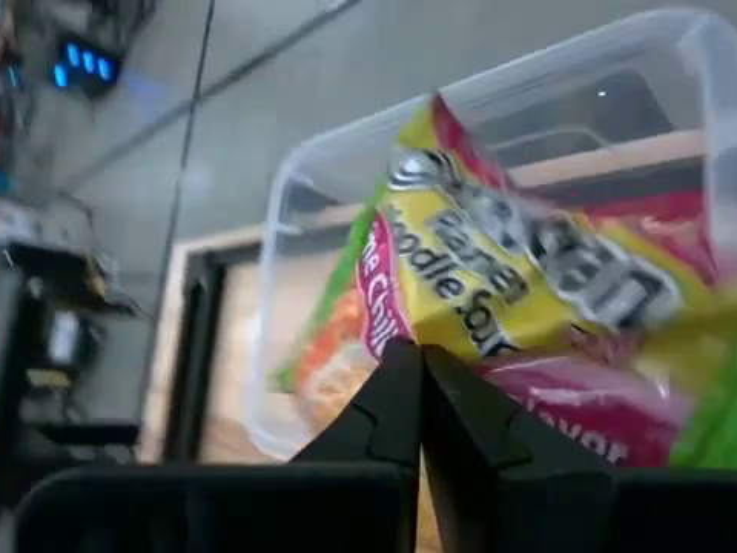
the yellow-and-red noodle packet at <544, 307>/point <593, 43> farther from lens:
point <593, 43>
